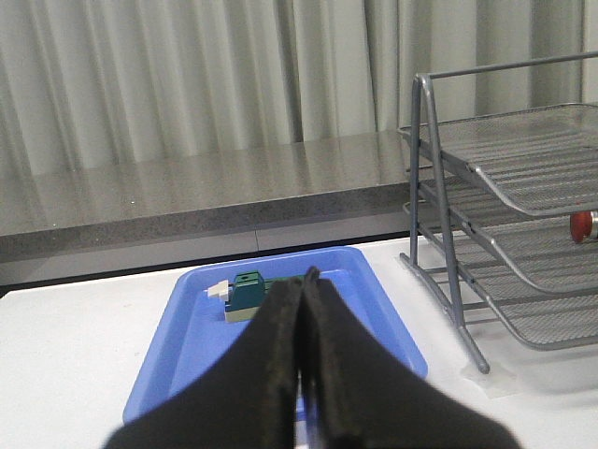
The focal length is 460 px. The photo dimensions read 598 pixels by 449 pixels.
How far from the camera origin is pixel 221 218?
28.40 inches

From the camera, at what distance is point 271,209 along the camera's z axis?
0.720 m

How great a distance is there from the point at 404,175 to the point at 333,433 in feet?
2.328

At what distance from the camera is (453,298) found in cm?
47.6

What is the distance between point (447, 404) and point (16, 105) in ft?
4.162

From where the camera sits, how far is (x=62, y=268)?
72.7 centimetres

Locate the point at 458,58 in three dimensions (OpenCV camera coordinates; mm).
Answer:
(410, -374, 1191)

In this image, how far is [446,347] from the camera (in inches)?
18.37

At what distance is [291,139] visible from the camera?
1.185 metres

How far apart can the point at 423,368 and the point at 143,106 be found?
0.965 meters

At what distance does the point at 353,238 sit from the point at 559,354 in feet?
1.193

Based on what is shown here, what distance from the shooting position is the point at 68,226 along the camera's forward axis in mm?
710

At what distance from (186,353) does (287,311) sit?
17.56 inches

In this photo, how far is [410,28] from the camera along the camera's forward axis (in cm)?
114.5

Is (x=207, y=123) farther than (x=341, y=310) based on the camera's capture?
Yes

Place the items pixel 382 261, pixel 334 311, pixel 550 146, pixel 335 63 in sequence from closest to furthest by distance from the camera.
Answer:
pixel 334 311 < pixel 550 146 < pixel 382 261 < pixel 335 63

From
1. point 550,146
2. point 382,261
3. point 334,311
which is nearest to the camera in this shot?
point 334,311

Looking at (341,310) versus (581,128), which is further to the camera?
(581,128)

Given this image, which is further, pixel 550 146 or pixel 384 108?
pixel 384 108

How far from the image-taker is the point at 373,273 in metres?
0.574

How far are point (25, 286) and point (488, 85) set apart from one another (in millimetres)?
1157

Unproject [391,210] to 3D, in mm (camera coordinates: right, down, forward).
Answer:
(146, 12, 731)

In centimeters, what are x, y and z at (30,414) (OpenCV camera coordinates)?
(-26.5, 20.8, 45.4)
